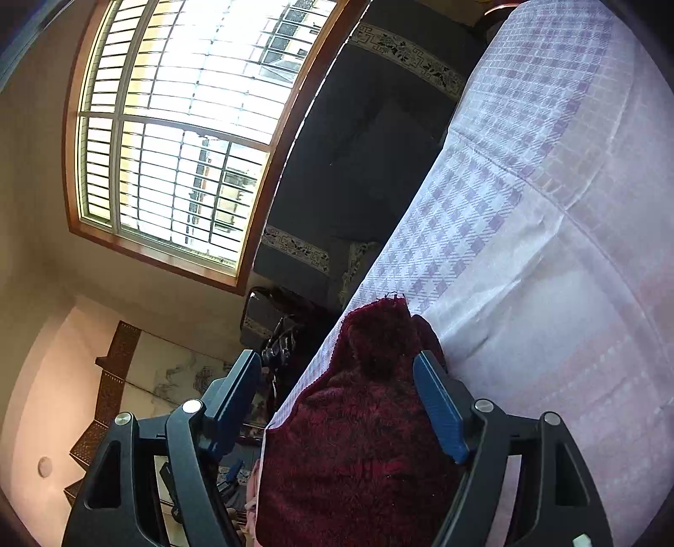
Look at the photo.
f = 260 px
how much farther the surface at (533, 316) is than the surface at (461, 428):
1.5in.
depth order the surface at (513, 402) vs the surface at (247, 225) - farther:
The surface at (247, 225).
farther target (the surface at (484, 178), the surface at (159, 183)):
The surface at (159, 183).
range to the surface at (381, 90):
23.9in.
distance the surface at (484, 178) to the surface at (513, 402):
6.2in.
